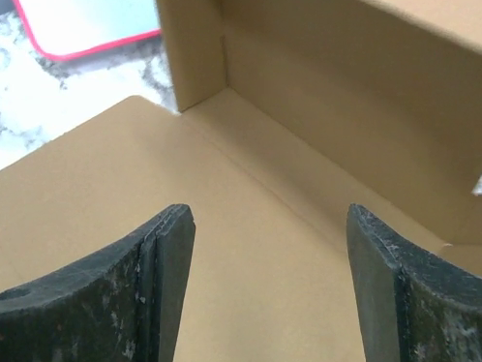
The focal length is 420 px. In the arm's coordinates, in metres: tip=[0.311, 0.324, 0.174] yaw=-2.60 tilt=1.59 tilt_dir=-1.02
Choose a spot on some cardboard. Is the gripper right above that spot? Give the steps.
Cardboard: at (361, 75)
Where the gripper would land: (271, 352)
Error right in the picture: about 0.059 m
Error up in the picture: about 0.147 m
Picture right, in the arm's axes = (cos(yaw), sin(yaw)) = (cos(-2.60), sin(-2.60)) = (-0.857, -0.516)
Picture up, in the arm's axes = (-sin(yaw), cos(yaw)) = (0.516, -0.857)
Move = error right * picture right + error up * picture up = 0.059 * (-0.857, -0.516) + 0.147 * (0.516, -0.857) = (0.025, -0.156) m
Goal = tip + move = (0.311, 0.324) + (0.025, -0.156) = (0.336, 0.168) m
Distance to move = sqrt(0.025^2 + (-0.156)^2) = 0.158 m
Lined up (within 0.02 m)? 0.158 >= 0.02, so no
